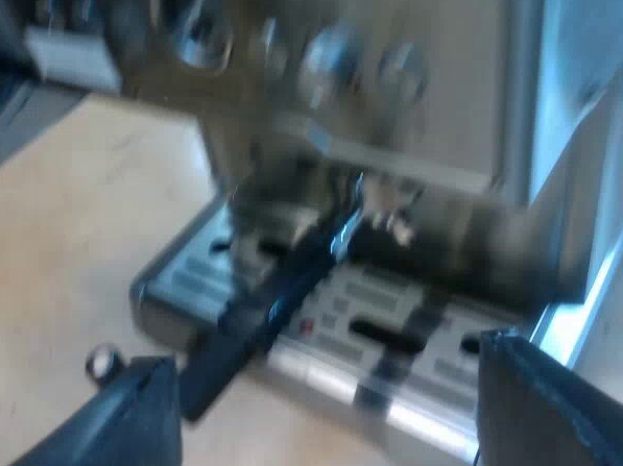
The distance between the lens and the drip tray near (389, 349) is 0.42 m.
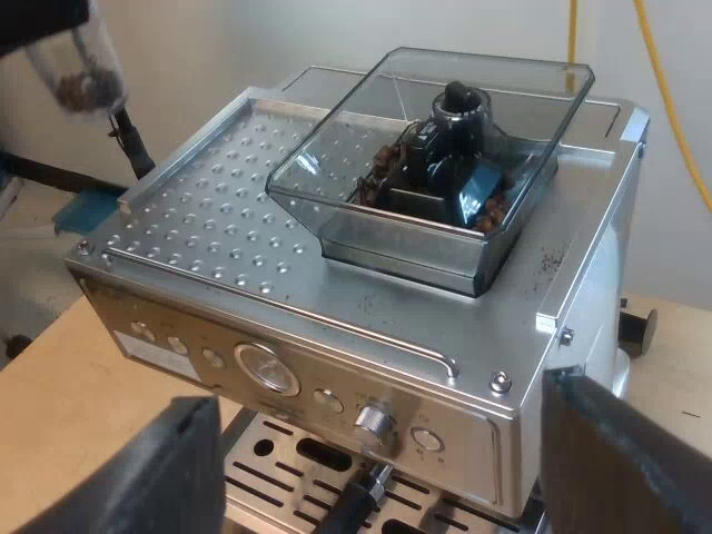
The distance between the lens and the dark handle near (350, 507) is 0.46 m.
